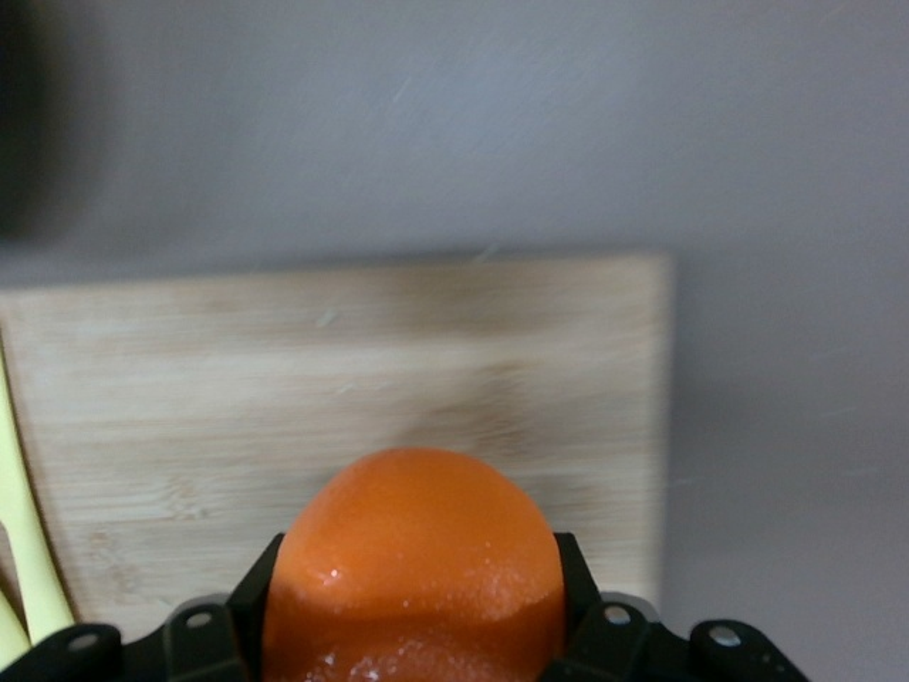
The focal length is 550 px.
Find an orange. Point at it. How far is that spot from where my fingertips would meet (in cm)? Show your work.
Where the fingertips would meet: pixel (424, 555), depth ≈ 16.4 cm
Orange: pixel (418, 571), depth ≈ 10.9 cm
Forward = object depth − fingertip depth = 10.9 − 16.4 = -5.5 cm
Right of the fingertips ≈ 0.2 cm
Down from the fingertips ≈ -1.8 cm
Straight-line distance = √(forward² + right² + down²) = √((-5.5)² + 0.2² + (-1.8)²) = 5.8 cm
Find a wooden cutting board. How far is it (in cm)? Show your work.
Location: (191, 408)
Edge pixels: (30, 467), (663, 424)
Span in the image = √((663 − 30)² + (467 − 424)²) = 634 px
Physical span ≈ 23.4 cm
Depth = focal length × physical span ÷ span in the image = 550 × 23.4 ÷ 634 = 20.3 cm
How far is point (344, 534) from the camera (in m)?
0.115
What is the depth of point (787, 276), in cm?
19.9
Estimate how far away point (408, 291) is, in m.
0.186
